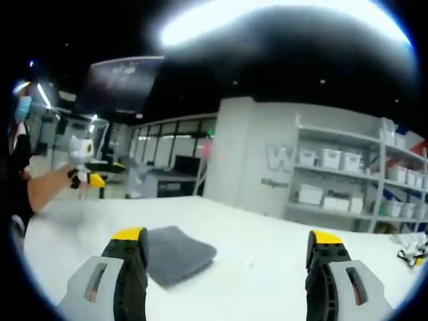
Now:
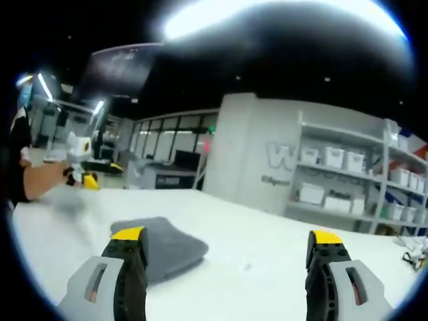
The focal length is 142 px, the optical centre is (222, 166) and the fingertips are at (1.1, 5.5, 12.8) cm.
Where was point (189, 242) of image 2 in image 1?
[199, 247]
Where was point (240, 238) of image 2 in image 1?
[243, 239]
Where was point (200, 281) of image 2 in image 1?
[207, 283]
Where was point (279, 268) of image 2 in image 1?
[281, 267]
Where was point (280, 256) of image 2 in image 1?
[282, 255]
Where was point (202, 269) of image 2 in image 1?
[209, 271]
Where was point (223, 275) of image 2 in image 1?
[229, 277]
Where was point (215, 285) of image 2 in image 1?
[222, 287]
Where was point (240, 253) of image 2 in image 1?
[243, 254]
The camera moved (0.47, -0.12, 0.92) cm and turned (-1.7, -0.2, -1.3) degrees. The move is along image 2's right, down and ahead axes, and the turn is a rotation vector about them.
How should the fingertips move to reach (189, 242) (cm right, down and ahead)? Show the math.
Match in image 1: (199, 247)
Lens distortion: too large to triangulate
Depth by eye ≈ 28.5 cm
Right of the camera ≈ -7.6 cm
Down from the camera ≈ 17.3 cm
Offset = (right, down, depth) − fingertips = (-7.6, 17.3, 28.5) − (1.1, 5.5, 12.8) = (-8.7, 11.8, 15.7) cm
Between the fingers? no
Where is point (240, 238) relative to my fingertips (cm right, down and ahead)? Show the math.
Match in image 1: (243, 239)
Lens distortion: small
Without the rotation = (243, 239) rotated by (1.7, 0.2, 1.3) degrees = (242, 234)
Disparity in y = 234 − 238 = -4 px, too small to triangulate
Depth by eye ≈ 35.3 cm
Right of the camera ≈ 4.9 cm
Down from the camera ≈ 19.8 cm
Offset = (right, down, depth) − fingertips = (4.9, 19.8, 35.3) − (1.1, 5.5, 12.8) = (3.8, 14.3, 22.5) cm
Between the fingers? no
